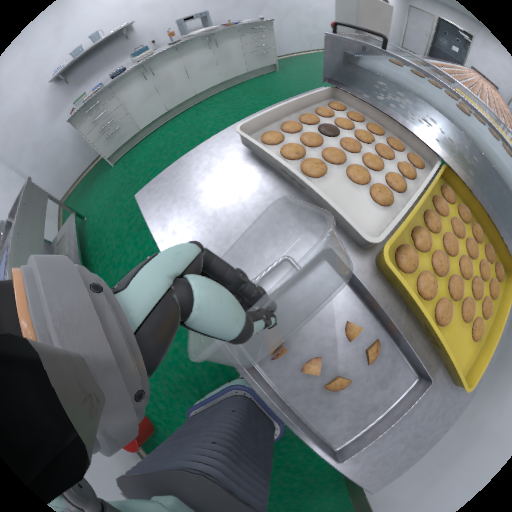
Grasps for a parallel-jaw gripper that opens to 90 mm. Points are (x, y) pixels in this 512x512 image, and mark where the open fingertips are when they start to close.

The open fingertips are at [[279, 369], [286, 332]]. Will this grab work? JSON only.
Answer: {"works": true}

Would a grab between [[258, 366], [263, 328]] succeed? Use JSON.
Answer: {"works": false, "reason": "misses"}

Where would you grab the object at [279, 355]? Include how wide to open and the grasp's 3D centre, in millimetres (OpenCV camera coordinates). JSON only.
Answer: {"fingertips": [[264, 363], [294, 341]], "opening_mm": 66, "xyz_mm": [41, 169, 312]}

